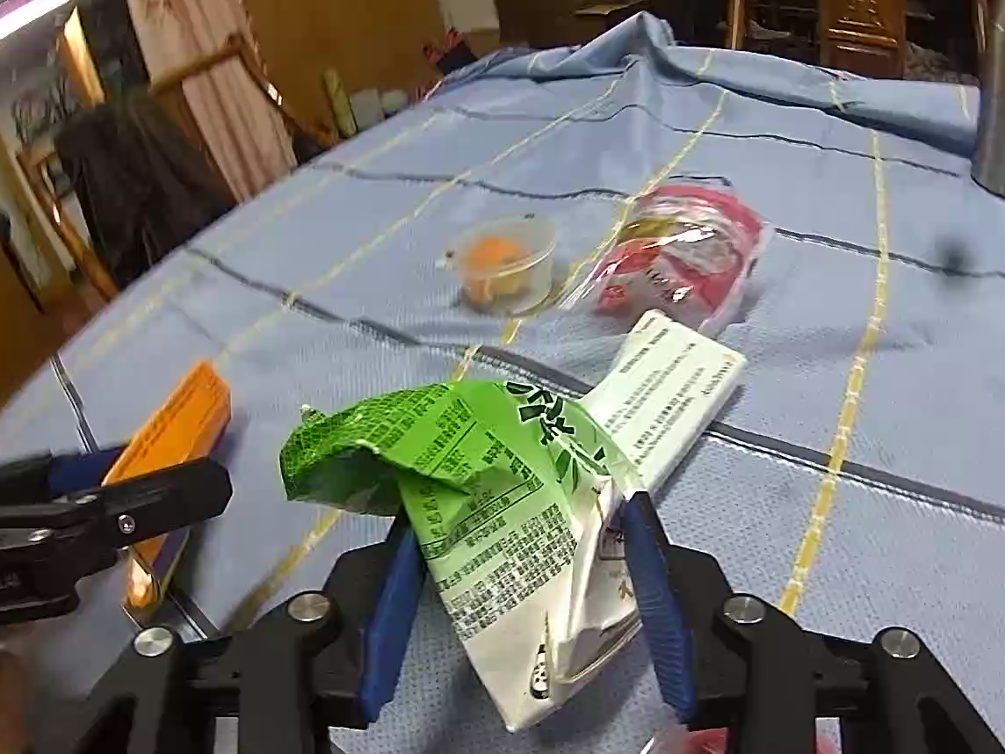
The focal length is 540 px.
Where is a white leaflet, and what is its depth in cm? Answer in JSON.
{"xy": [673, 387], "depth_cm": 18.1}
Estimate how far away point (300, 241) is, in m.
0.385
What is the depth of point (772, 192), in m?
0.319
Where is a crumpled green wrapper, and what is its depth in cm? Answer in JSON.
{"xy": [475, 475], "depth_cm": 11.1}
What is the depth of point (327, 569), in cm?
17.3
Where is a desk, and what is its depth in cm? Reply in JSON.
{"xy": [967, 387], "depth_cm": 17.4}
